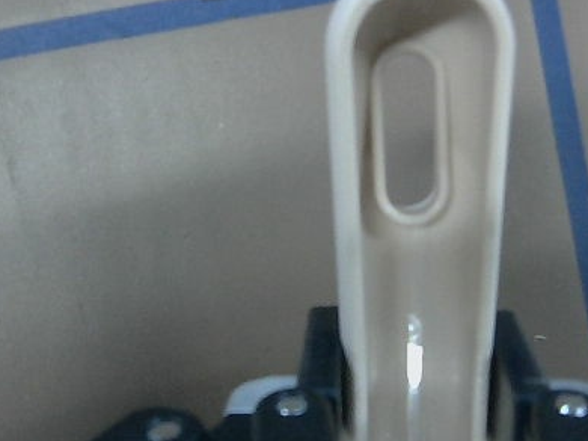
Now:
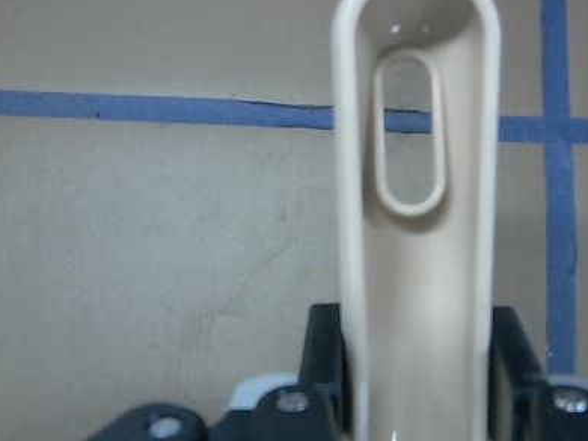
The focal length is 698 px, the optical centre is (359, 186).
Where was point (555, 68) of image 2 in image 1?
out of view
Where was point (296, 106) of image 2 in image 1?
out of view
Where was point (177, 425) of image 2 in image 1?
on the gripper
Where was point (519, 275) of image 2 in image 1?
out of view
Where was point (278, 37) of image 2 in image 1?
out of view
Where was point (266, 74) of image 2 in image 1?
out of view
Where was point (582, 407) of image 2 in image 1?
on the gripper
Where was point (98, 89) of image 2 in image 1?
out of view
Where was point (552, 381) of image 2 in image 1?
on the gripper
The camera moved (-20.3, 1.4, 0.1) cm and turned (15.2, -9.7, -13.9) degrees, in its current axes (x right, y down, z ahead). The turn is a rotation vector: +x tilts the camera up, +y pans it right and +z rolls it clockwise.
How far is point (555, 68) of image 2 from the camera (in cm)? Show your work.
Same point in image 1: out of view, so can't triangulate
Depth ≈ 26.8 cm
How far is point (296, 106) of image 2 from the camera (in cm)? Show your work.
Same point in image 1: out of view, so can't triangulate
Depth ≈ 26.9 cm
